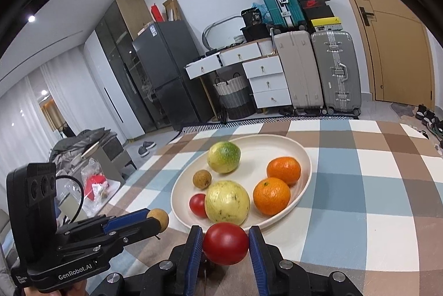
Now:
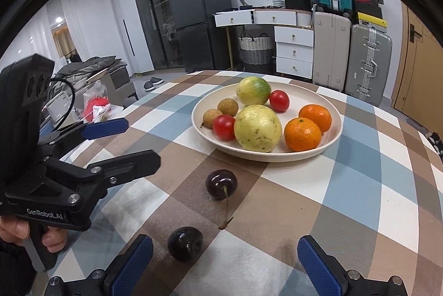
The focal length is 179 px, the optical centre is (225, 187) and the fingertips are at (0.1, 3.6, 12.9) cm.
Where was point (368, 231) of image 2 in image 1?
[354, 273]
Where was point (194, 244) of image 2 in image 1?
out of view
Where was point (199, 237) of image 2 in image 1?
out of view
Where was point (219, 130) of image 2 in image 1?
[195, 211]
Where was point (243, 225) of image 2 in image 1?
out of view
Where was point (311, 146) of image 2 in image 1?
[280, 207]
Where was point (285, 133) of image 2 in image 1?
[254, 200]
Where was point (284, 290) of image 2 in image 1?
out of view
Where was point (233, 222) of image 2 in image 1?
out of view
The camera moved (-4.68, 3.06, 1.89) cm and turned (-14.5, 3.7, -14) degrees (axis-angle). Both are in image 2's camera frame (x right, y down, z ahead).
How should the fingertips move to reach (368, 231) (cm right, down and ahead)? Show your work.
In image 1: (354, 273)
Lens distortion: too large to triangulate
Estimated depth ≈ 13.2 cm
Right of the camera ≈ 14.3 cm
Down from the camera ≈ 4.4 cm
Offset = (right, down, depth) − fingertips = (14.3, 4.4, 13.2) − (0.1, 3.6, 12.9) = (14.2, 0.8, 0.3) cm
Between the fingers? no
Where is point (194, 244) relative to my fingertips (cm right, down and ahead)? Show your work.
In image 1: out of view, so can't triangulate
Estimated depth ≈ 13.2 cm
Right of the camera ≈ -2.4 cm
Down from the camera ≈ 4.4 cm
Offset = (right, down, depth) − fingertips = (-2.4, 4.4, 13.2) − (0.1, 3.6, 12.9) = (-2.5, 0.8, 0.3) cm
Between the fingers? maybe
